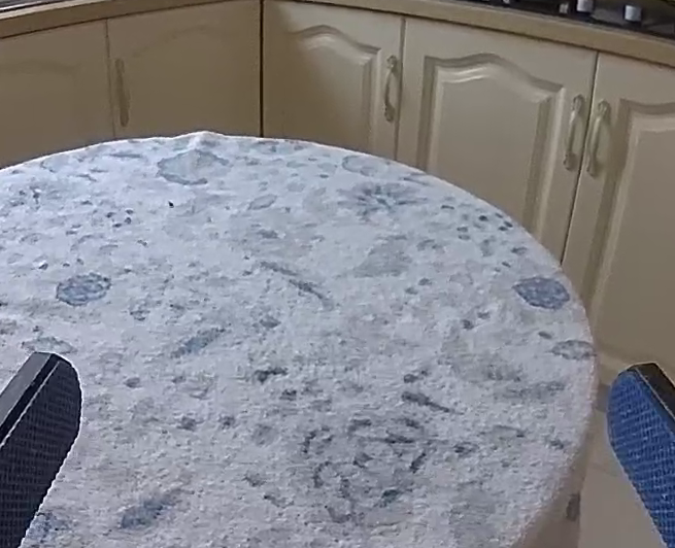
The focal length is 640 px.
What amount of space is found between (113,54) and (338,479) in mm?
1096

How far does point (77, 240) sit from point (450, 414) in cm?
31.5

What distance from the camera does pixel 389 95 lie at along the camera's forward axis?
1289 millimetres

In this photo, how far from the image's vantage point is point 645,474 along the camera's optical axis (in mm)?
102

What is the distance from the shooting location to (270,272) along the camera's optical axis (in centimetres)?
44.8

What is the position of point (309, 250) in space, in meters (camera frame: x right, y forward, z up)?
(-0.020, 0.474, 0.017)

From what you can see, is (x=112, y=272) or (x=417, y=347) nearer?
(x=417, y=347)

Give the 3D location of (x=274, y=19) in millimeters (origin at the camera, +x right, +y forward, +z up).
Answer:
(-147, 1399, 586)

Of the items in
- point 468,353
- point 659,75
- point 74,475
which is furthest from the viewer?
point 659,75

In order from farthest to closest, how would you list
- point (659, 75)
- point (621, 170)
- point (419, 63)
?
point (419, 63)
point (621, 170)
point (659, 75)

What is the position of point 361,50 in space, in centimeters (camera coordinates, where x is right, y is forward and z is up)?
(5.0, 128.6, 46.4)

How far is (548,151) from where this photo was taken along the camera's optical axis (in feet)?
3.671

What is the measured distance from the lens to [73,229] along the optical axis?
1.612ft

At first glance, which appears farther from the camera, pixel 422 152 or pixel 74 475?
pixel 422 152

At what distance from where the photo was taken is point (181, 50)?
1277 millimetres

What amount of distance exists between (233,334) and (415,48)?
97.2cm

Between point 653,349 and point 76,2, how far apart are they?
129.8 cm

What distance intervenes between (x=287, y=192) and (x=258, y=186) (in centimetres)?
2.8

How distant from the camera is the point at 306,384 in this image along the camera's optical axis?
13.67 inches

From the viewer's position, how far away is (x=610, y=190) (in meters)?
1.071

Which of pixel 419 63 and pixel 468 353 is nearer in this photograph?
pixel 468 353

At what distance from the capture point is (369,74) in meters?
1.299

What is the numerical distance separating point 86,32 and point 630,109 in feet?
3.278
